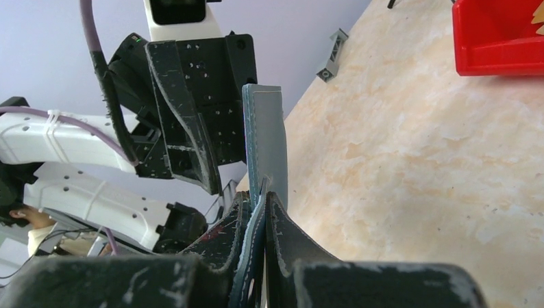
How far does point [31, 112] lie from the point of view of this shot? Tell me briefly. 37.0cm.
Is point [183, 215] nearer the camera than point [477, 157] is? Nope
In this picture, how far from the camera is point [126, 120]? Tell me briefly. The camera is 36.4cm from point [126, 120].
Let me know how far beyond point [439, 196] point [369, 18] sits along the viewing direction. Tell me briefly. Around 36.4cm, I think.
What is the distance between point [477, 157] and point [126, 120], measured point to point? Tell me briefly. About 38.1cm apart.
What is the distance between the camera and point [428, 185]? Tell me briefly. 29.4cm, roughly.
